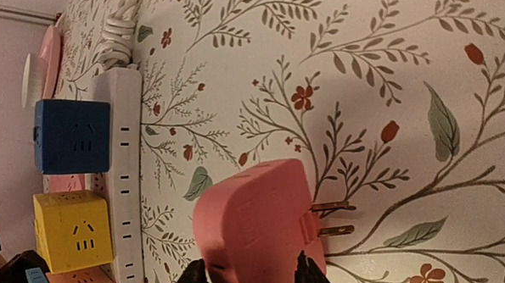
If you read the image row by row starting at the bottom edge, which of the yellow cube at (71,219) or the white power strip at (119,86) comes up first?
the yellow cube
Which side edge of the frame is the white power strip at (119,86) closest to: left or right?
left
